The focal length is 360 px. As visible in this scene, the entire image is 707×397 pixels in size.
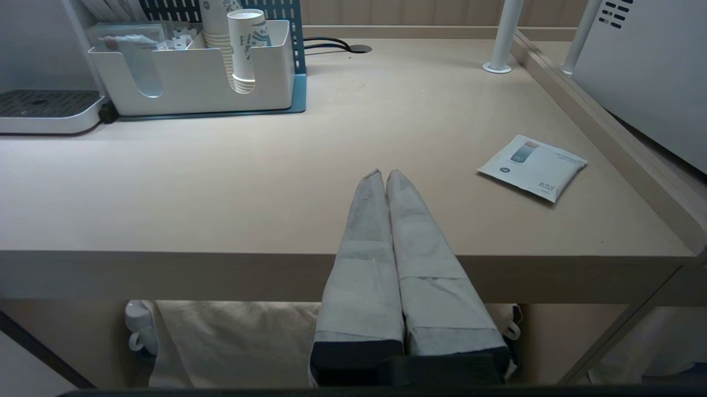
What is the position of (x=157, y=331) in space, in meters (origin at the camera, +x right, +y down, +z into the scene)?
(-0.367, 0.241, 0.681)

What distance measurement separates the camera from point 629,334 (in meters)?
0.664

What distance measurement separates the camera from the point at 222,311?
2.229 ft

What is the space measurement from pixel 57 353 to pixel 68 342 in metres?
0.020

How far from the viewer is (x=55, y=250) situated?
36.9 centimetres

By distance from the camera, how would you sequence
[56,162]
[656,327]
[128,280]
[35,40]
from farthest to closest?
[656,327], [35,40], [56,162], [128,280]

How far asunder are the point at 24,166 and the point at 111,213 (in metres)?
0.185

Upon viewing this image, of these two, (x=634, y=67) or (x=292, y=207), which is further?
(x=634, y=67)

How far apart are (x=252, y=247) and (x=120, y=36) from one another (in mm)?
385

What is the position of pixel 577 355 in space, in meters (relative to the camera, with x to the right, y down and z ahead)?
(0.344, 0.231, 0.546)

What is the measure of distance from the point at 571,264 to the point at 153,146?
54.4 centimetres

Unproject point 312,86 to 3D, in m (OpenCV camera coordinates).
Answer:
(-0.072, -0.216, 0.658)

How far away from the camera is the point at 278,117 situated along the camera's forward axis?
0.570 meters

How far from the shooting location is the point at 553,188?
0.422 m

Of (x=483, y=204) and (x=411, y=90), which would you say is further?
(x=411, y=90)

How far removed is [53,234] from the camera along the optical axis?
38.5cm

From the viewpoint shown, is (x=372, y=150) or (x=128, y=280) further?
(x=372, y=150)

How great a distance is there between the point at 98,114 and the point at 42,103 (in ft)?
0.302

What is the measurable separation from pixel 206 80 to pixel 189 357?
52.5 cm

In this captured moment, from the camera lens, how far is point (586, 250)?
36.1 centimetres

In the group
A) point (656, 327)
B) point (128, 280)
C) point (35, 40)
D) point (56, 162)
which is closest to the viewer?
point (128, 280)

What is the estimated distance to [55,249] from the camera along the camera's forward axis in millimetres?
369

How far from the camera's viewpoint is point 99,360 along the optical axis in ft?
2.082
